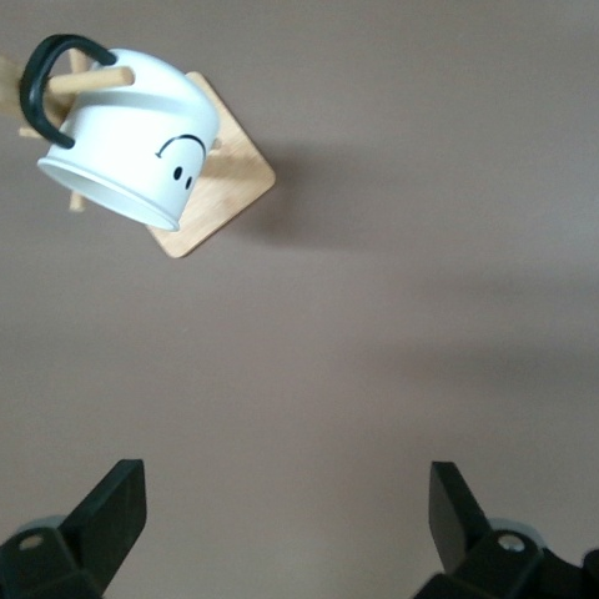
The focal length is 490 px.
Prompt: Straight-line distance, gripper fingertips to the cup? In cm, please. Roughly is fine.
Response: 22 cm

